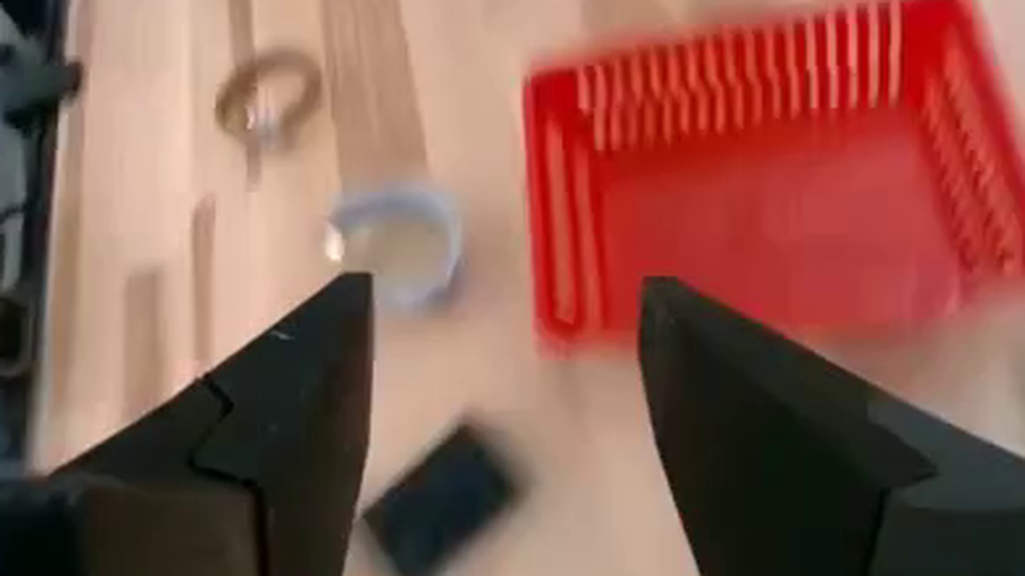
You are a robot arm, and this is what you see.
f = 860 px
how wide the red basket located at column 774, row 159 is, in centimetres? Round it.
~15 centimetres
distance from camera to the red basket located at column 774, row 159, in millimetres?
~335 millimetres
